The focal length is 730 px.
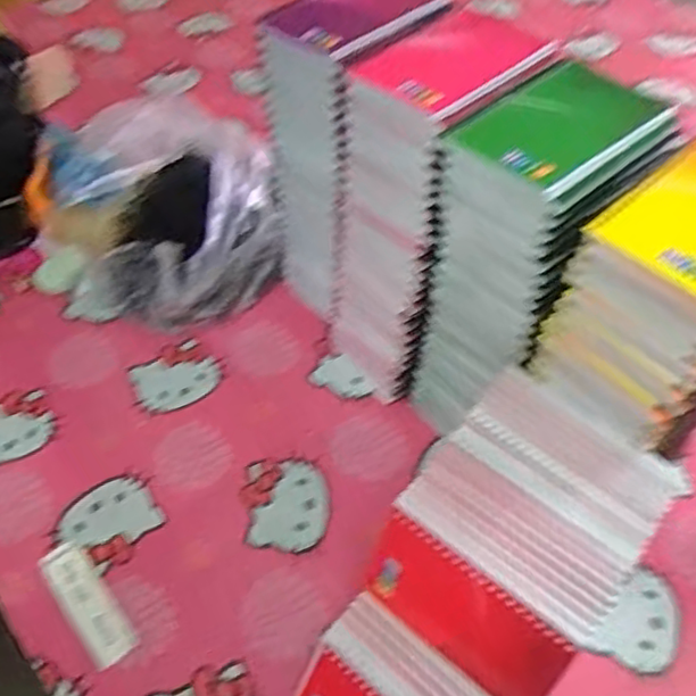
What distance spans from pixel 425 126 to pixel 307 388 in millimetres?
294

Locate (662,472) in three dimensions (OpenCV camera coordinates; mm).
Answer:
(194, 77, 452)

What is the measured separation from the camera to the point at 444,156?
0.467m

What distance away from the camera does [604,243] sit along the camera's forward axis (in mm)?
396

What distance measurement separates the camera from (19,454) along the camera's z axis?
2.133 feet

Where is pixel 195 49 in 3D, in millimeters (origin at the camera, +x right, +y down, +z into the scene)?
(-234, -457, 1123)

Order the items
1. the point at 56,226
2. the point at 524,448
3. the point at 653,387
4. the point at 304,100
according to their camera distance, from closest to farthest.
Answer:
the point at 653,387 < the point at 524,448 < the point at 304,100 < the point at 56,226

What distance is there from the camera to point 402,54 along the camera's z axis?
1.699ft

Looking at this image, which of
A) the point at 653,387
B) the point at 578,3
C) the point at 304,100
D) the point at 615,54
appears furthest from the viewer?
the point at 578,3

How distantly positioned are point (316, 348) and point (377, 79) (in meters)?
0.290

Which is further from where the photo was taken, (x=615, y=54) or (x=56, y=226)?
(x=615, y=54)

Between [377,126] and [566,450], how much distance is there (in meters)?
0.258

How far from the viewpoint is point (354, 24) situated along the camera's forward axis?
0.617 meters

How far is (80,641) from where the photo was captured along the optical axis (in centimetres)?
53.5

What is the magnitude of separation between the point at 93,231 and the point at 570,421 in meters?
0.537

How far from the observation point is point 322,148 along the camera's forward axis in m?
0.566

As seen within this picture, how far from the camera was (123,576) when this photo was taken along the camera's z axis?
22.46 inches

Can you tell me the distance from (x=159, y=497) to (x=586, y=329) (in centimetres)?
37.3

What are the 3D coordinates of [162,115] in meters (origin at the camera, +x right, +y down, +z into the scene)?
(-0.203, -0.253, 0.799)

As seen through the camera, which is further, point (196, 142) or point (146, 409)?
point (196, 142)

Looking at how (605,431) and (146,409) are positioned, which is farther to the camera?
(146,409)

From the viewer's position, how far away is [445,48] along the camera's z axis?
52.4 cm

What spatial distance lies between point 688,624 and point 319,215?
43.3 cm
